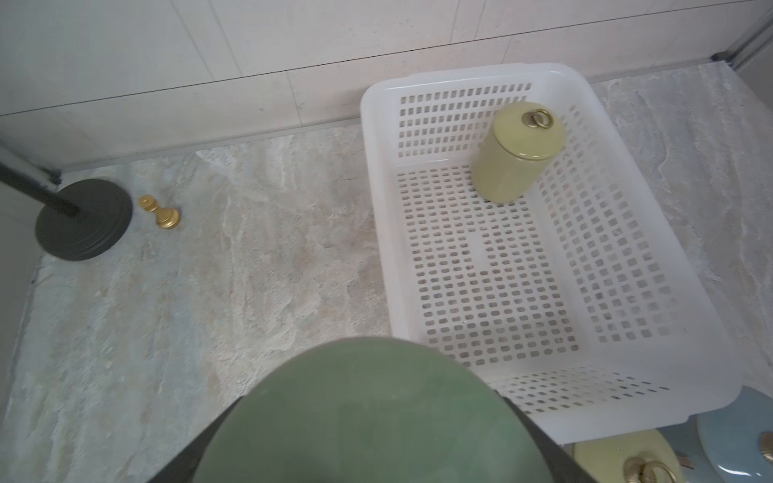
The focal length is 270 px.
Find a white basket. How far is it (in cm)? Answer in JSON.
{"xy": [548, 287], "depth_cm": 32.8}
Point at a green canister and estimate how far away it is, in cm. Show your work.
Pixel: (524, 139)
Endpoints: (489, 130), (540, 173)
Apparent size = √((540 − 489)² + (173 − 130)²) = 67 px
True size ≈ 7.3 cm
Depth = focal length × true size / apparent size = 270 × 7.3 / 67 = 29.4 cm
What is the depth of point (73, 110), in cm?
34.8
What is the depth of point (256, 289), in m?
0.33
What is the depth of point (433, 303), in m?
0.32
